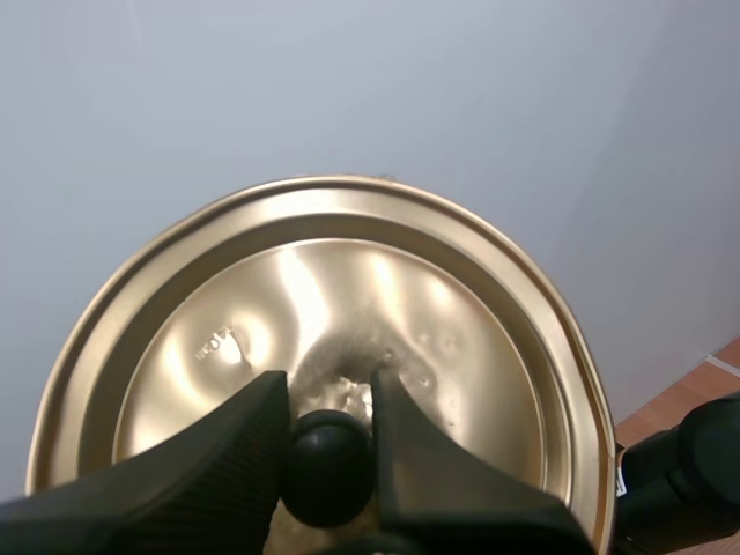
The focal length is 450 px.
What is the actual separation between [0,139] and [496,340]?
35.2 cm

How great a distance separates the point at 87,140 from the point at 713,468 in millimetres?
429

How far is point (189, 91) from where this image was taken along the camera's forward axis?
13.11 inches

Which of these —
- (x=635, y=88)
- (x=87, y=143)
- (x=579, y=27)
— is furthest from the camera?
(x=635, y=88)

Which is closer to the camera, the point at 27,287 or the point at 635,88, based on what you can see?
the point at 27,287

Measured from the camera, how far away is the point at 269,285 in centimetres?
14.9

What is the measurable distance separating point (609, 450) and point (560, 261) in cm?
42.6

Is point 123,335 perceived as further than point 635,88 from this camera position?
No

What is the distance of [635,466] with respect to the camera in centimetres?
25.6

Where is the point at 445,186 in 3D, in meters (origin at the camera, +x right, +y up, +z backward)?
(0.066, 0.088, -0.443)

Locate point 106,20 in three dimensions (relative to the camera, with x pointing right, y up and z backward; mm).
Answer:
(-182, 172, -299)

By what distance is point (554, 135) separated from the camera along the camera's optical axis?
466 mm

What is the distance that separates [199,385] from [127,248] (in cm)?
26.3

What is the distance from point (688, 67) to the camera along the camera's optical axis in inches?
19.52

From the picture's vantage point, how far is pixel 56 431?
0.130 m

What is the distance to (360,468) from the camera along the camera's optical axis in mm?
112

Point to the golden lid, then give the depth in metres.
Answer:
(337, 348), 0.145 metres

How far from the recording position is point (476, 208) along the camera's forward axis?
46.4 centimetres
